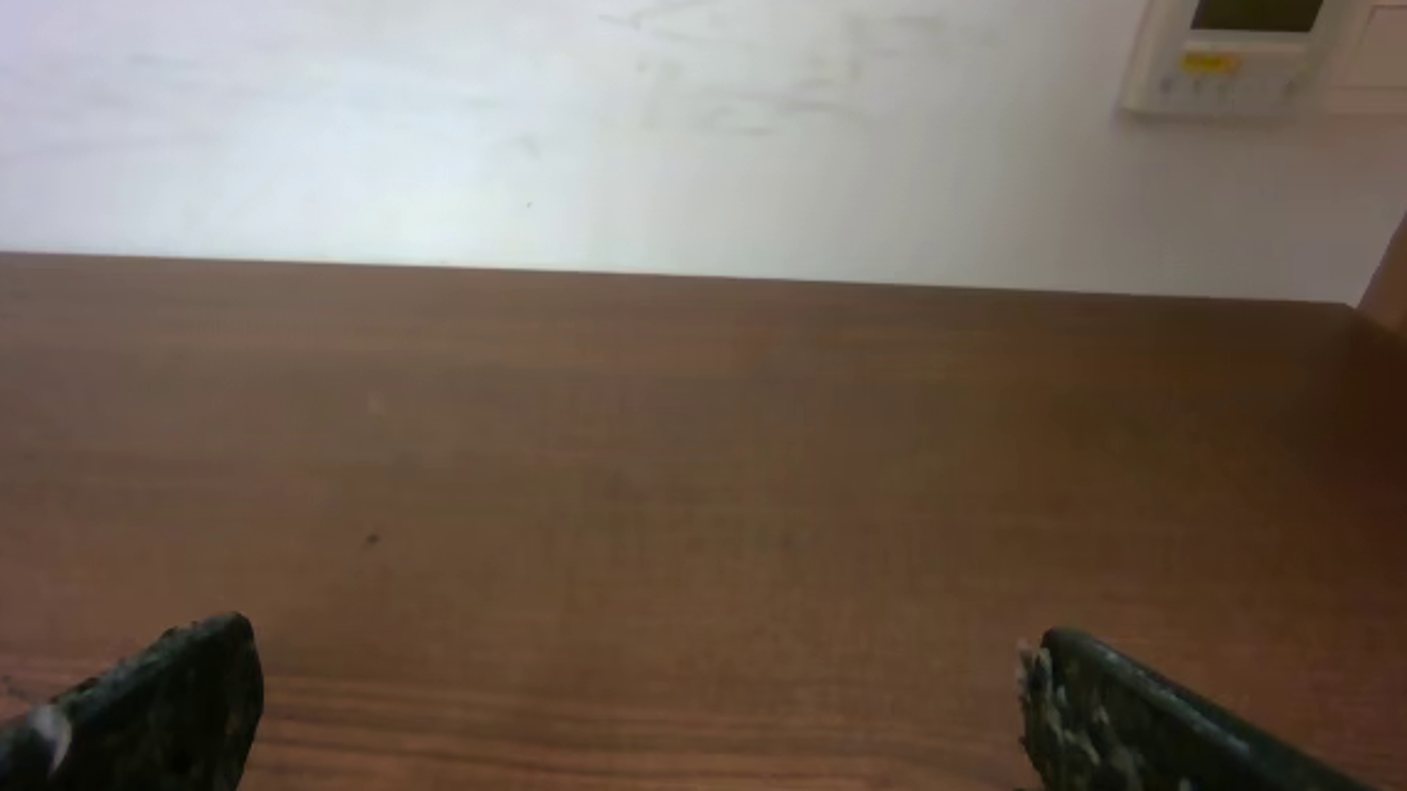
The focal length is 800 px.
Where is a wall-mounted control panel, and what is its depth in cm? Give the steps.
Location: (1238, 16)
Edge pixels: (1147, 20), (1351, 20)
Size in the image = 1351 - 1147 = 204 px
Real size: about 13.5 cm
Distance = focal length * real size / size in the image = 800 * 13.5 / 204 = 52.9 cm
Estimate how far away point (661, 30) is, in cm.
54.2
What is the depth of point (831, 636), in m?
0.32
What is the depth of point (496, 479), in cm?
39.8
